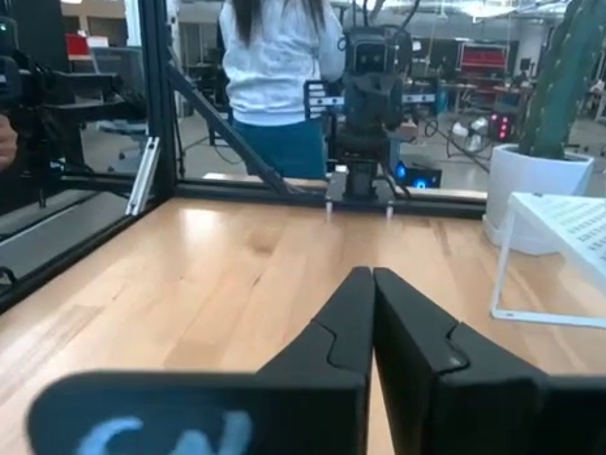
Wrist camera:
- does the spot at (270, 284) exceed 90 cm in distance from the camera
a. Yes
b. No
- b. No
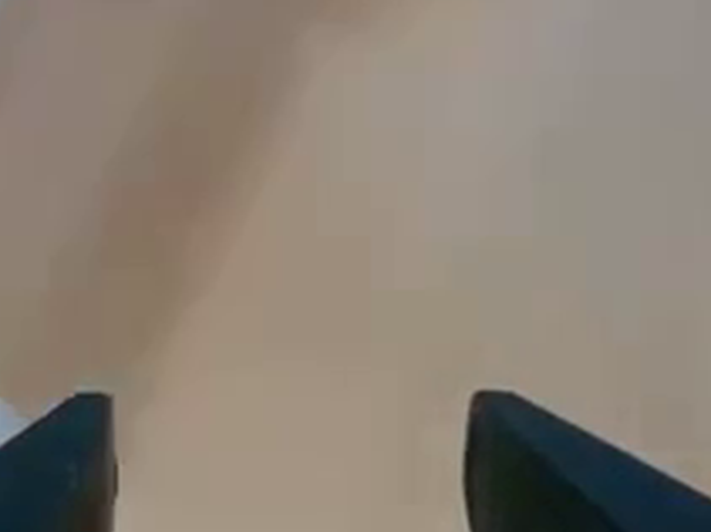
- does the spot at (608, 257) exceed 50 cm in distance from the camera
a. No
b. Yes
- a. No
